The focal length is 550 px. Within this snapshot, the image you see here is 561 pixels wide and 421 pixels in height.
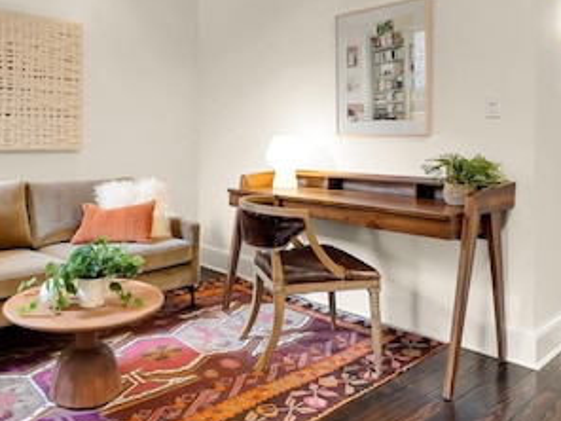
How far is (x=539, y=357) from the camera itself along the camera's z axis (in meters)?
2.93

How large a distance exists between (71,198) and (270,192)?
4.27 feet

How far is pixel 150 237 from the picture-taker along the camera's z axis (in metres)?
3.40

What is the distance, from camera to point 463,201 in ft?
8.70

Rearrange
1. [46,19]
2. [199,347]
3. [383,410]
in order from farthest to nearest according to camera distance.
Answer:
[46,19] → [199,347] → [383,410]

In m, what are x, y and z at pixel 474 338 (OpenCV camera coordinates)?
(0.98, 0.64, 3.10)

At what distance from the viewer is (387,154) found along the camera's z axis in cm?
336

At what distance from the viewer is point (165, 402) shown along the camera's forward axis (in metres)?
2.32

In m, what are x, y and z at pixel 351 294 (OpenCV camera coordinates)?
(0.42, 0.51, 3.61)

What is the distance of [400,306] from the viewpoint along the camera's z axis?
3378mm

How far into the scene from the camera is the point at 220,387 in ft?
8.14

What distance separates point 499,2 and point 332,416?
212cm

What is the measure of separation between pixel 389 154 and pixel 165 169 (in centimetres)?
192

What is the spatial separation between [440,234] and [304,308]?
1.31 m

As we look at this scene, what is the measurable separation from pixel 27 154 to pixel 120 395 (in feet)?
6.44

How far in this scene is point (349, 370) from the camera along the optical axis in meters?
2.74

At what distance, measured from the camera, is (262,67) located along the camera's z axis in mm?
4028

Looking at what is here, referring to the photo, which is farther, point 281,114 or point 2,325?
point 281,114

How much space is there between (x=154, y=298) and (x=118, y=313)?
228 mm

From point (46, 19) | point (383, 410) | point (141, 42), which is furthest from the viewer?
point (141, 42)

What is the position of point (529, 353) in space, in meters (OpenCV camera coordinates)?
(1.17, 0.66, 2.92)

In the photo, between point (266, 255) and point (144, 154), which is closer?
point (266, 255)

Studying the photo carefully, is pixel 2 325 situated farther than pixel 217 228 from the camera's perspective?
No
